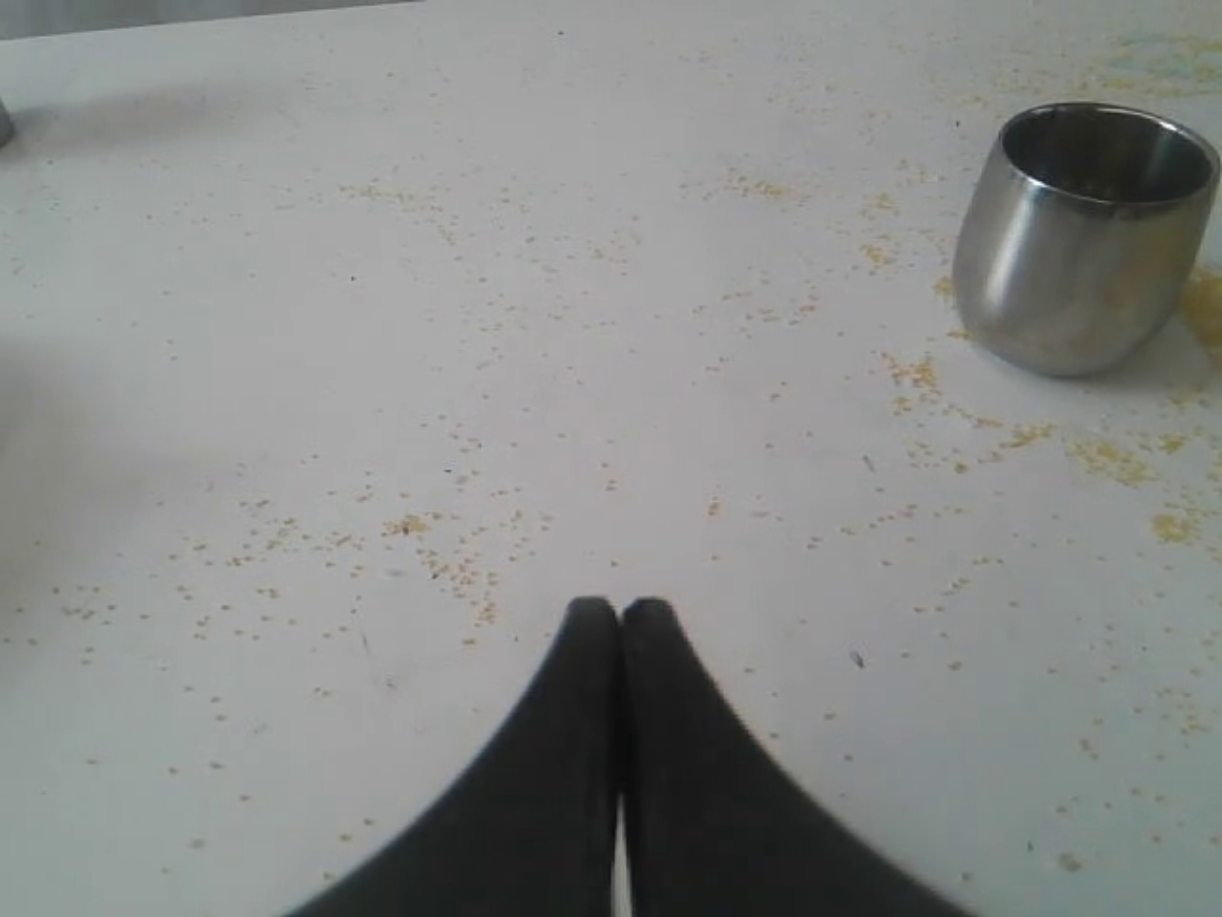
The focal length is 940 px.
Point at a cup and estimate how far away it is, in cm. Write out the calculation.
Location: (1089, 211)
Endpoints: (1036, 371), (1124, 107)
Size in the image = √((1124 − 1036)² + (371 − 107)²) = 278 px
Physical size ≈ 9.3 cm
Depth = focal length × physical size / size in the image = 940 × 9.3 / 278 = 31.4 cm
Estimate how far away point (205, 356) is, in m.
0.379
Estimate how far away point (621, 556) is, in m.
0.292
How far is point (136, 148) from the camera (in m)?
0.520
